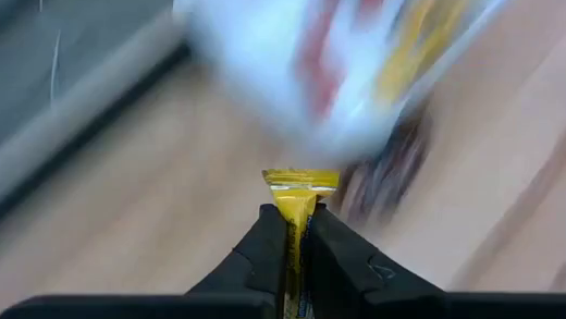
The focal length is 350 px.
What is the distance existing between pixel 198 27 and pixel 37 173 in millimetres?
144

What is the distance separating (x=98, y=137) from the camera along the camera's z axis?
230 mm

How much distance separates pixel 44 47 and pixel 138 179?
126mm

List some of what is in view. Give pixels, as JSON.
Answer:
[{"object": "yellow candy", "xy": [299, 193]}]

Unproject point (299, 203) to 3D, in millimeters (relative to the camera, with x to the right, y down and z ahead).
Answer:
(4, 12, 96)

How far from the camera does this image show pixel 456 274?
217 mm

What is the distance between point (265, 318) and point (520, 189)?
248 millimetres

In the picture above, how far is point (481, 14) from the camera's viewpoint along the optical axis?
0.837ft

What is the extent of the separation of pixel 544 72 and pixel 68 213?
33.5cm

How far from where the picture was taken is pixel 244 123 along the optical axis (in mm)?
236

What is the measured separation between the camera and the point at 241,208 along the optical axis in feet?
0.730

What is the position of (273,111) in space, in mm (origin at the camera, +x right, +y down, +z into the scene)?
(-7, -32, 239)

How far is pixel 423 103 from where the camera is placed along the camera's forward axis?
0.243m

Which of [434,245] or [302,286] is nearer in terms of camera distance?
[302,286]

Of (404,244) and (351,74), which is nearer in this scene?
(404,244)

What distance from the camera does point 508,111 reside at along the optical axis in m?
0.244

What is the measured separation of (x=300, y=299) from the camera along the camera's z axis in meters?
0.092
